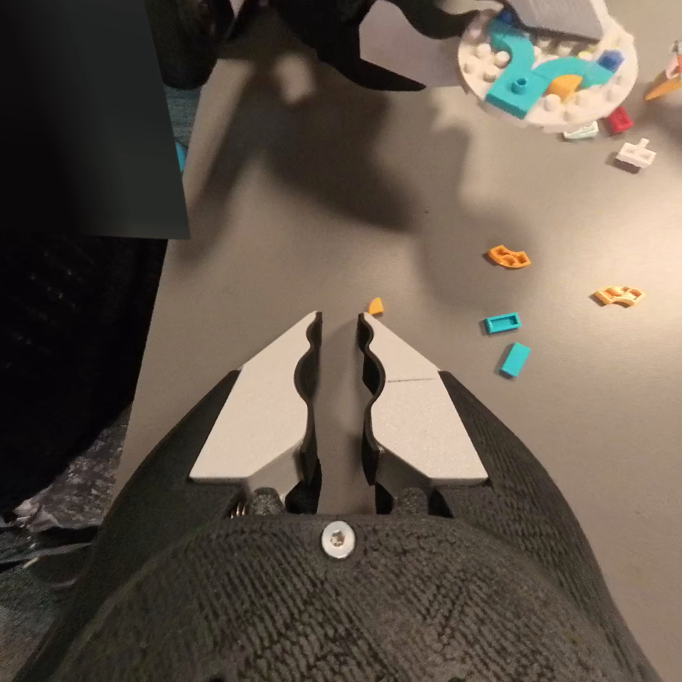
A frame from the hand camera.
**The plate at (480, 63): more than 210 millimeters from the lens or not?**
Nope.

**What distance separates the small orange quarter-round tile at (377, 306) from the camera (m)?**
I'd estimate 0.155 meters.

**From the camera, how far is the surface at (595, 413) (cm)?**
About 13.6 centimeters.

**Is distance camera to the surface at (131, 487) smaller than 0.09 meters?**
Yep.

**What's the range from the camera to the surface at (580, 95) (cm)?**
Somewhere near 10.0 centimeters.

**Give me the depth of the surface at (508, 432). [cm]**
About 7.5 centimeters from the camera.

